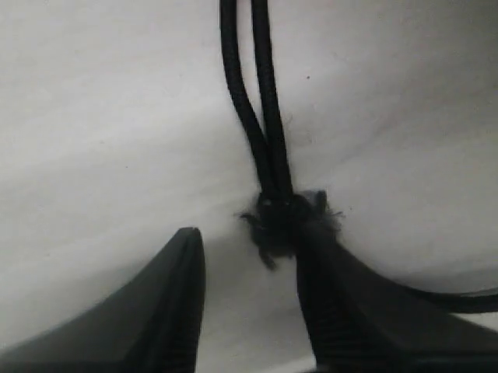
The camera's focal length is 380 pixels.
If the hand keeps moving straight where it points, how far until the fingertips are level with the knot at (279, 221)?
0.046 m

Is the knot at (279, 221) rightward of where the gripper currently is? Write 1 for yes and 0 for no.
1

